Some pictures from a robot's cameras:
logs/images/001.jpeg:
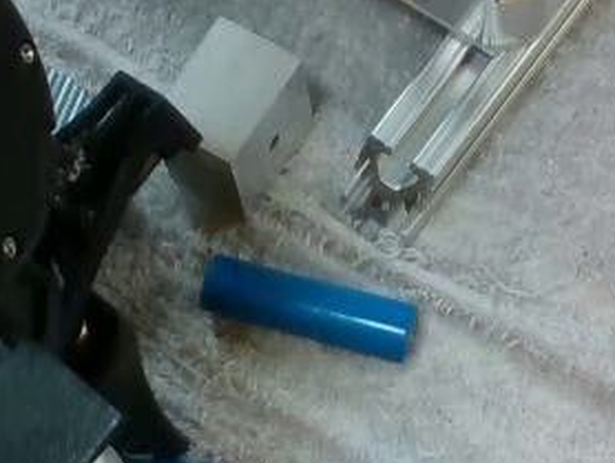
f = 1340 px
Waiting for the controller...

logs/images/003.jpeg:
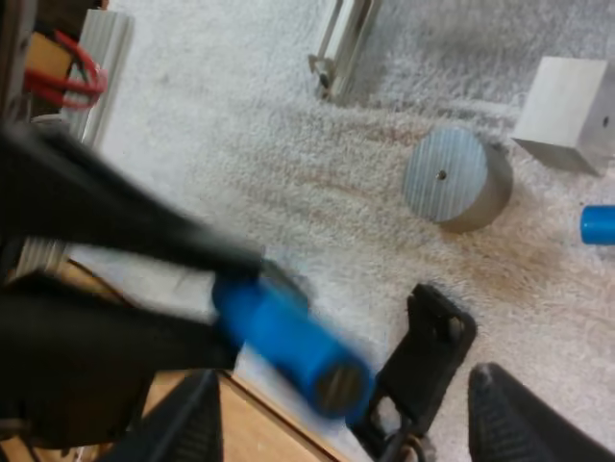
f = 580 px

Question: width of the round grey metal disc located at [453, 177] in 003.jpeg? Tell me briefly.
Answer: 0.056m or so.

